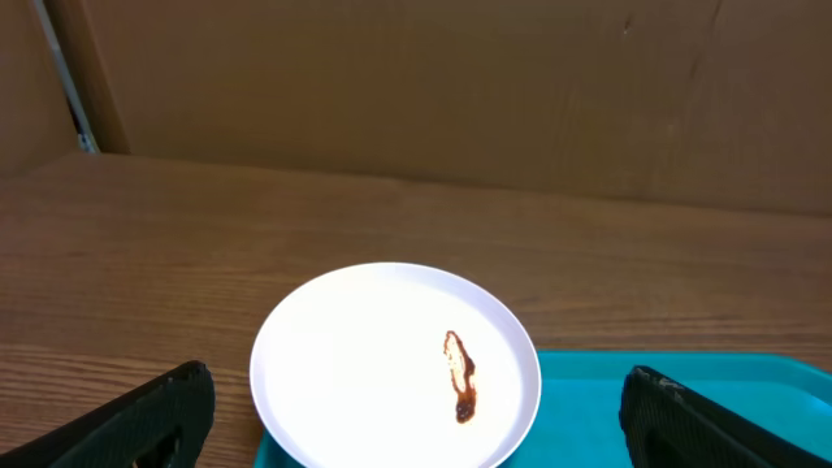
In the gripper's frame, the white plate at column 354, row 391 sits relative to its pointing line, up or down, at 15 centimetres down.
Counting only the direction the gripper points, the white plate at column 354, row 391 is ahead of the jaw tips by 14 centimetres.
Measured against the claw, the white plate at column 354, row 391 lies left.
Along the gripper's pointing direction, the tray at column 772, row 389 lies ahead of the fingertips by 17 centimetres.
To line the gripper up with the tray at column 772, row 389, it needs to move 27 centimetres right.
